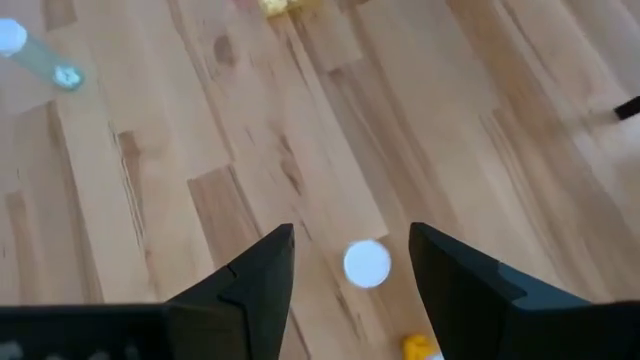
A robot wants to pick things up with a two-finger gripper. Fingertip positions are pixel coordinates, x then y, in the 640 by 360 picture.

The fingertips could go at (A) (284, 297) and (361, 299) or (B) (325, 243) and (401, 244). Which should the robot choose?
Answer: B

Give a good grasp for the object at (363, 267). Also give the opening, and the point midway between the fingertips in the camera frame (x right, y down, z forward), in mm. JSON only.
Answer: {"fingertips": [[345, 295], [379, 229]], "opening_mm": 47, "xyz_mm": [24, 53, 209]}

